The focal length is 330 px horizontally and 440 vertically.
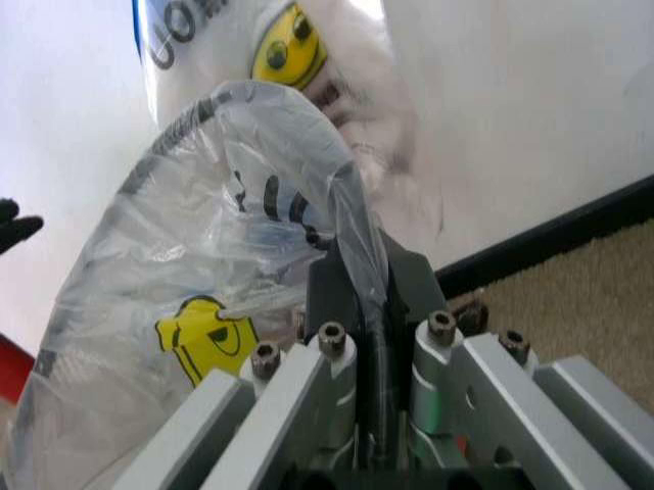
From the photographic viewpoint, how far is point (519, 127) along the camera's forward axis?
0.385 meters

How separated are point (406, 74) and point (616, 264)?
330 millimetres

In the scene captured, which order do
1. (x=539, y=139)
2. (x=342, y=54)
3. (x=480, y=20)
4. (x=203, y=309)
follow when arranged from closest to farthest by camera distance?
(x=203, y=309) < (x=342, y=54) < (x=480, y=20) < (x=539, y=139)

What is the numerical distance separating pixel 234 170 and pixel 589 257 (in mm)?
491

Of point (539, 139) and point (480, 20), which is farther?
point (539, 139)

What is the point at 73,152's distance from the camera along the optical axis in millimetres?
460

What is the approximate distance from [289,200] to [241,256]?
36 mm

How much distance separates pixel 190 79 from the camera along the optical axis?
34.8 cm

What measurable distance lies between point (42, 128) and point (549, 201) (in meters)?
0.682

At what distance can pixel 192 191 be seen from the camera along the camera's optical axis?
17.2cm

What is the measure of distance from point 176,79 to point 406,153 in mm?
243

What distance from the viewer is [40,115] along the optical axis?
1.430ft

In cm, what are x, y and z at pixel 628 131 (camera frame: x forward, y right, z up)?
(37.5, 35.0, 10.1)

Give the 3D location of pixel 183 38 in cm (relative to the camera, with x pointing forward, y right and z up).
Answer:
(32.6, -13.9, 15.6)

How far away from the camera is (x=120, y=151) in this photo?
452 millimetres

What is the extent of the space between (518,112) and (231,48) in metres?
0.325

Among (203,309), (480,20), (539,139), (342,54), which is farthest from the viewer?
(539,139)

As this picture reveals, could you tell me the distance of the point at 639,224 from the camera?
42.6 cm

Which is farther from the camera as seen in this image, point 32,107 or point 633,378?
point 32,107

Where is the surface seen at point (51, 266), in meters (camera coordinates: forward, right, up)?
(0.583, -0.484, -0.025)

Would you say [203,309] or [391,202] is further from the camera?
[391,202]

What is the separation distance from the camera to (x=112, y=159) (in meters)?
0.460

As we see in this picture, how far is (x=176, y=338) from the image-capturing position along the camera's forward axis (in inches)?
6.58
